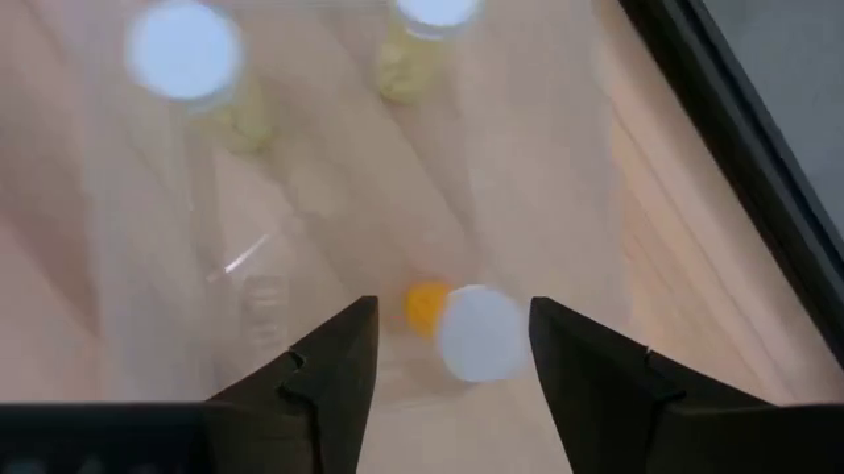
[INFO] jaws-to-capped bottle at column 464, row 328 translation (metres): 0.001 right, 0.006 down and 0.002 forward
